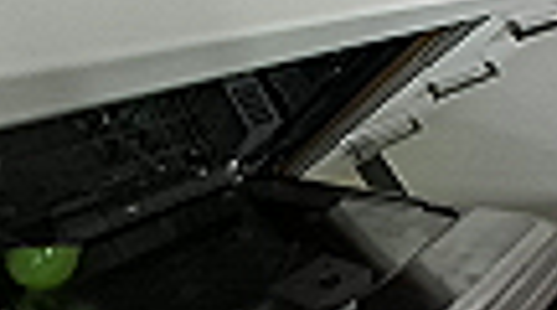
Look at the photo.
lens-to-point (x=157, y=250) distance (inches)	31.7
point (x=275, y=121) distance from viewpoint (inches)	35.6
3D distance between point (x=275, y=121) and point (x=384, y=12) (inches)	23.0
